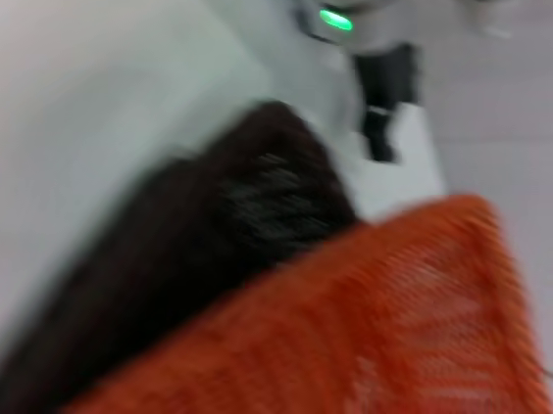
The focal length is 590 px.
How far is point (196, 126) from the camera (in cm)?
36.5
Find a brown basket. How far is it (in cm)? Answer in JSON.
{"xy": [231, 212], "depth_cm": 35.7}
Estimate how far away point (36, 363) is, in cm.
26.9
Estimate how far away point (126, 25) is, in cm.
32.5
